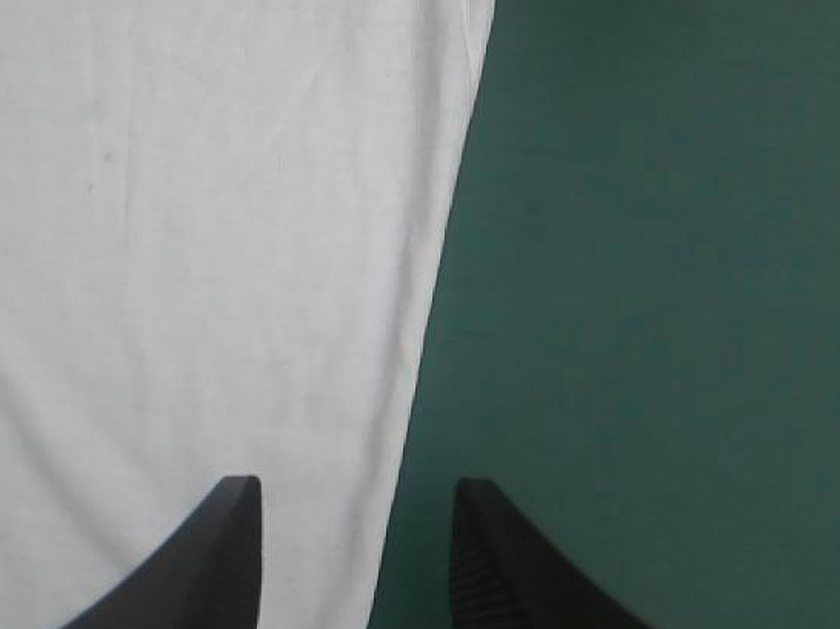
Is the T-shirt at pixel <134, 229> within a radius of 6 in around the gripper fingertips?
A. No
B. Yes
A.
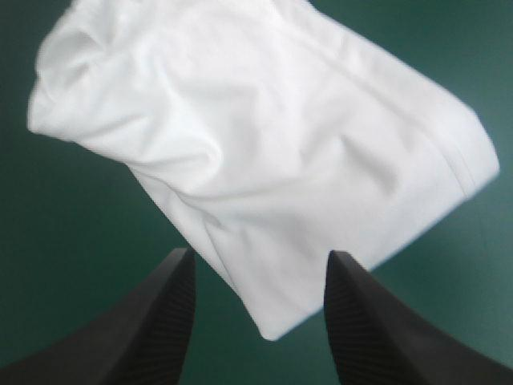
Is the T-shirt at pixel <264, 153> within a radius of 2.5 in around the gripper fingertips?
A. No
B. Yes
A.
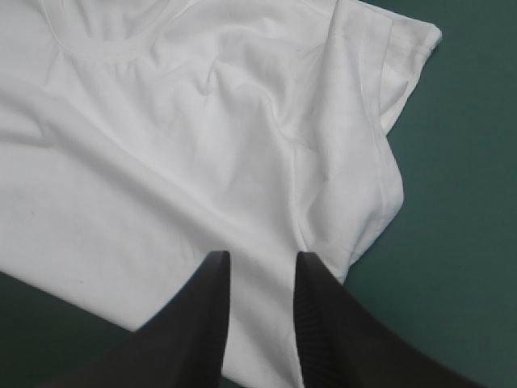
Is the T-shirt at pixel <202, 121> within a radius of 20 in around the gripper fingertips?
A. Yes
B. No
A.
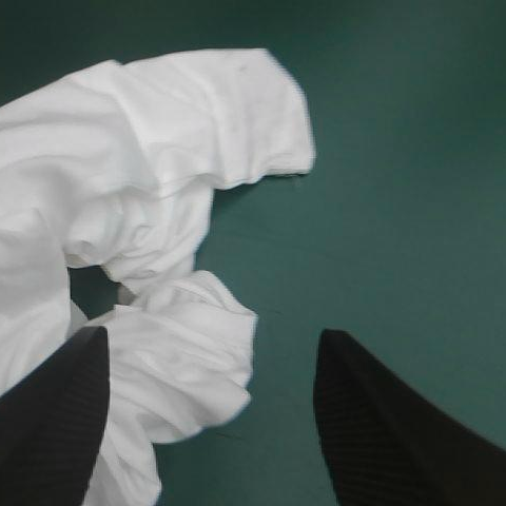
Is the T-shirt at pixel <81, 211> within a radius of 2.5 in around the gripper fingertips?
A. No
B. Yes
A.
